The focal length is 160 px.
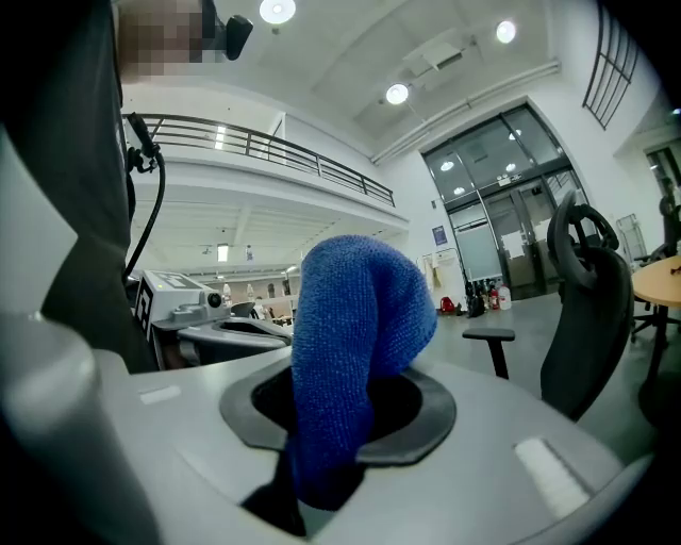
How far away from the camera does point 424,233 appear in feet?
12.546

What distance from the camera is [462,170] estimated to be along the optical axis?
124.33 inches

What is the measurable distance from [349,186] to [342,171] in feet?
1.153

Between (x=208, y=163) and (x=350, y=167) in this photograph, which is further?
(x=350, y=167)

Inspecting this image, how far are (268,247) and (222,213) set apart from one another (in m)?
1.858

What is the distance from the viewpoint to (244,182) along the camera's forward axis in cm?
149.1

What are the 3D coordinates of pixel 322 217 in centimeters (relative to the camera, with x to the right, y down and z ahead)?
(-37.8, -97.4, 313.9)

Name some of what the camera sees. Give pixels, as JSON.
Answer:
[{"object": "cloth", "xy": [358, 320]}]

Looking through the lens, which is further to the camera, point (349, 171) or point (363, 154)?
point (363, 154)

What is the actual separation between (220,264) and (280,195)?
1.046 m

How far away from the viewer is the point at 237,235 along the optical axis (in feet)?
8.508

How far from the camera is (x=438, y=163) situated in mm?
3563

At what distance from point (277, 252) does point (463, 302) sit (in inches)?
190.76

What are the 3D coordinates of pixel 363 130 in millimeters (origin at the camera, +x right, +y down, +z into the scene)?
(620, -3890, 3776)

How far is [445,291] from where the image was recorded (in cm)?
337.5

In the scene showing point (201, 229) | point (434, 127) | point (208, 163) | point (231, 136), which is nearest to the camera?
point (208, 163)

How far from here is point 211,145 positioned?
1.560 metres

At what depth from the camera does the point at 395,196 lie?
434.4 centimetres
